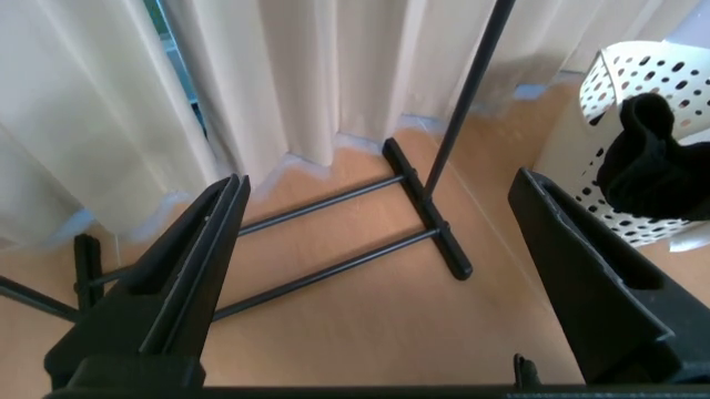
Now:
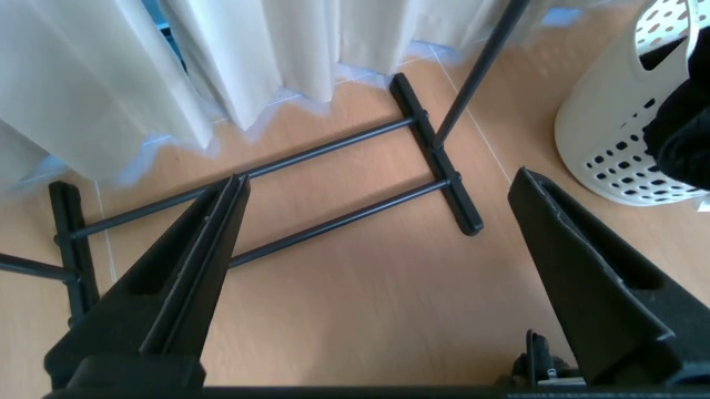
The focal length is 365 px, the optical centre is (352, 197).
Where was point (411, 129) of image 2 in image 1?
[402, 185]
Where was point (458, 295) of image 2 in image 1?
[453, 337]
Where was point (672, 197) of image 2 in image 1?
[643, 238]
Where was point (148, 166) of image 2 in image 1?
[164, 221]
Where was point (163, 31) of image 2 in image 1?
[192, 105]
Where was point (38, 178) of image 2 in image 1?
[65, 234]
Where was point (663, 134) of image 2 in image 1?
[610, 177]
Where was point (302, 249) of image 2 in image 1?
[303, 295]
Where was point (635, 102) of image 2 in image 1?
[589, 152]
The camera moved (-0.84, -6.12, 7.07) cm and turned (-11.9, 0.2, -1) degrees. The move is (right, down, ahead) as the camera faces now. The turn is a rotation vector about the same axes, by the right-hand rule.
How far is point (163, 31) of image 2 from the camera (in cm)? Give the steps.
Match in image 1: (192, 105)
Lens distortion: small
Corrected for the turn = (192, 105) rotated by (11.9, -0.2, 1) degrees = (180, 15)
Shift in x = 180 - 163 = 17 px
Pixels from centre = 180 - 352 = -172 px
Depth = (focal length * move right - pixels from centre * move ahead) / shift = (365 * (-0.84) - (-172) * 7.07) / 17 = (-306.6 - (-1216.04)) / 17 = 909.44 / 17 = 53.5 cm
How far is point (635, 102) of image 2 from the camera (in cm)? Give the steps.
Match in image 1: (589, 152)
Lens distortion: small
Corrected for the turn = (589, 152) rotated by (11.9, -0.2, 1) degrees = (600, 76)
Shift in x = 600 - 635 = -35 px
Pixels from centre = 600 - 352 = 248 px
Depth = (focal length * move right - pixels from centre * move ahead) / shift = (365 * (-0.84) - 248 * 7.07) / (-35) = (-306.6 - 1753.36) / (-35) = -2059.96 / (-35) = 58.9 cm
